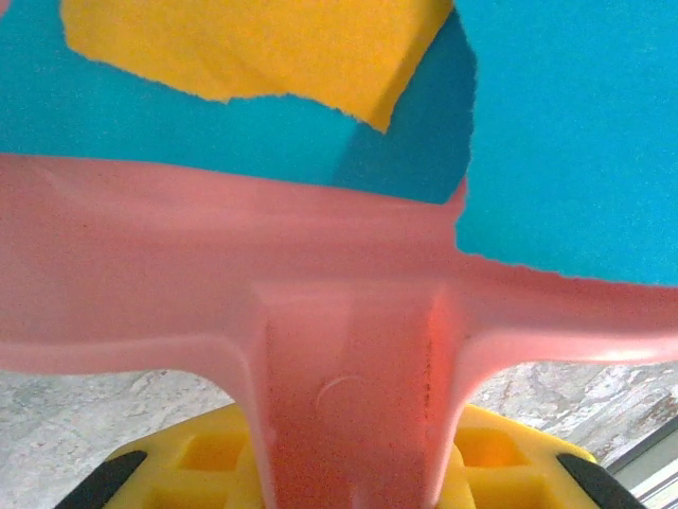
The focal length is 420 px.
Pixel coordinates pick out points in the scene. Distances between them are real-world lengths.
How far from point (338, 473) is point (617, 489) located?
0.129ft

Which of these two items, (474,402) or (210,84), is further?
(474,402)

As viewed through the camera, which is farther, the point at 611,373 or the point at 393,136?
the point at 611,373

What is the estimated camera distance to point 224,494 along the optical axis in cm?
6.1

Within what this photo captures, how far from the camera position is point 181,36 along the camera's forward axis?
0.200ft

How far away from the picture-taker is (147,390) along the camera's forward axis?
0.11m

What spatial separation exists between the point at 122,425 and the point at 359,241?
9.4cm

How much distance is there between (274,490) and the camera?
60 millimetres

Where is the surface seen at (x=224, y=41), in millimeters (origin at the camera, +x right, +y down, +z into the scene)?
(-18, -32, 61)

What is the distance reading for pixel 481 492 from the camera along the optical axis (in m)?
0.06

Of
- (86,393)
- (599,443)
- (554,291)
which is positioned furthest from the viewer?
(599,443)

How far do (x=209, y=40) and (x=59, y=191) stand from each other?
3.5 centimetres

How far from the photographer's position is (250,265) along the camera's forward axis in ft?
0.20

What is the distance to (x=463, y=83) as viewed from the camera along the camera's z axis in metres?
0.06

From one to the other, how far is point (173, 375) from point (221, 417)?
0.04 metres

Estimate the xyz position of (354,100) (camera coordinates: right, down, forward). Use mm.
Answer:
(2, -24, 64)

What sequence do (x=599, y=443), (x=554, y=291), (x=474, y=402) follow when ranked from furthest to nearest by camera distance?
1. (x=599, y=443)
2. (x=474, y=402)
3. (x=554, y=291)

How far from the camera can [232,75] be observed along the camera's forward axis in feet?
0.21

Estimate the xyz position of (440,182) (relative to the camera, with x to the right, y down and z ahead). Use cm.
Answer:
(1.6, -1.2, 6.8)

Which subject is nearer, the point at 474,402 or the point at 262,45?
the point at 262,45

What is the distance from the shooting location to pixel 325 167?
0.07m

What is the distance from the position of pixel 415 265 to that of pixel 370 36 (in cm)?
3.4

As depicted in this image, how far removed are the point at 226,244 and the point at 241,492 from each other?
0.121 feet
